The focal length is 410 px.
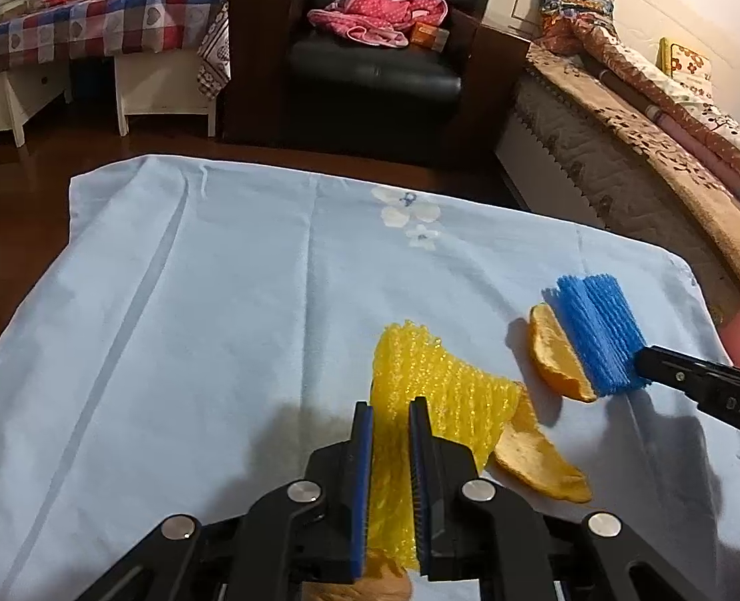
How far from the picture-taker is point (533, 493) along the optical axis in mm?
164

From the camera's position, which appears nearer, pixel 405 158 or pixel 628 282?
pixel 628 282

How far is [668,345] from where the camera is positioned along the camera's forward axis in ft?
0.845

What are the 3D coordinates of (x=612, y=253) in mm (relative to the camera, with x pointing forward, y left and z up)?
(306, -206, 41)

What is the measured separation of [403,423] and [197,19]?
1.288m

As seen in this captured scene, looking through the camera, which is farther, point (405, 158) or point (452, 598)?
point (405, 158)

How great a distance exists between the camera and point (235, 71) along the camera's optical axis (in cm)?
103.9

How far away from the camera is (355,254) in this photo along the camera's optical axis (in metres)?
0.245

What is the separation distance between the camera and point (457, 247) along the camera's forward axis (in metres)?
0.270

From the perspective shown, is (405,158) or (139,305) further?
(405,158)

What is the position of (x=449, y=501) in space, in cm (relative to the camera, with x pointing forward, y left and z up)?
(7.5, -1.6, -4.0)

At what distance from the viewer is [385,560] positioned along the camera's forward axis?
11.6cm

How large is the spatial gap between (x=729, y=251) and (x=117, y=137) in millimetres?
1724

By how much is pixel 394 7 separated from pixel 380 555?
1538 mm

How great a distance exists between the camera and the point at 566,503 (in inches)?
6.46

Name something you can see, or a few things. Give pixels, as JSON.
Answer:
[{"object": "yellow foam net", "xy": [436, 395]}]

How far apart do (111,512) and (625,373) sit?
0.911ft

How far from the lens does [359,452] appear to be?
88 millimetres
